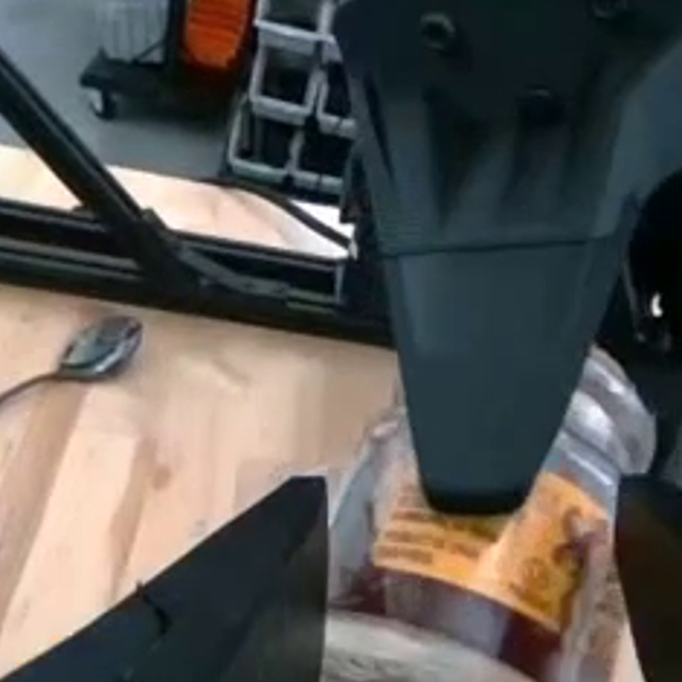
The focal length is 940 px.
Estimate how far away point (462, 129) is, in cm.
13.6
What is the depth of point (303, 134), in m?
2.205
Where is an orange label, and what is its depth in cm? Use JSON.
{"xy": [512, 558], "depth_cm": 10.3}
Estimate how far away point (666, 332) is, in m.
0.188
